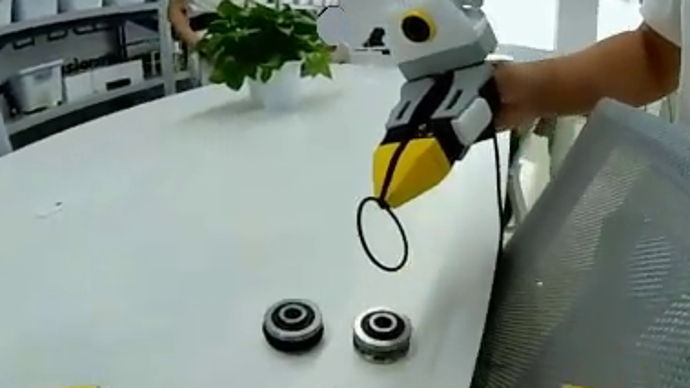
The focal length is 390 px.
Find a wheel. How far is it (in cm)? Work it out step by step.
Pixel: (294, 326)
Edge pixels: (263, 326), (323, 326)
Size in the image = 323 - 263 = 60 px
Actual size: about 4.3 cm
Distance from the camera = focal length * actual size / size in the image = 390 * 4.3 / 60 = 27.9 cm
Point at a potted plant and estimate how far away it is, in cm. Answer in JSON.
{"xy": [259, 46], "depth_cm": 88.0}
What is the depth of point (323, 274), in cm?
34.9
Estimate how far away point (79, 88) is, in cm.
195.3
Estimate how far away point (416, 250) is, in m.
0.385
